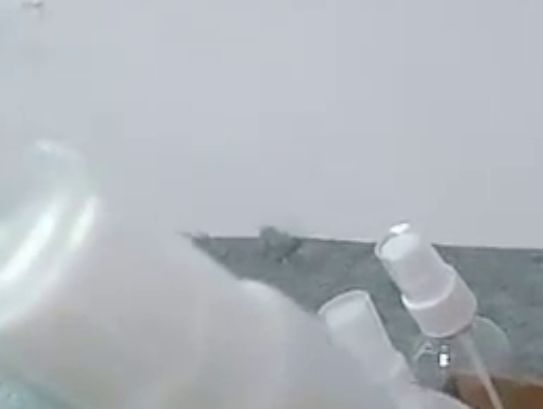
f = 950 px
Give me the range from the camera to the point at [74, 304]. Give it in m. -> 0.082 m.
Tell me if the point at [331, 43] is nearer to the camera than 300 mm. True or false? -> False.
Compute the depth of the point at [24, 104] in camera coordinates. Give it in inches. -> 29.5 in.
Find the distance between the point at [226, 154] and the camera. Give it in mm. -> 660 mm.
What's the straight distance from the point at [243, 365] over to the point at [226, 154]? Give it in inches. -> 22.5 in.
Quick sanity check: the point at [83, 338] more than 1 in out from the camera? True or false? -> True.
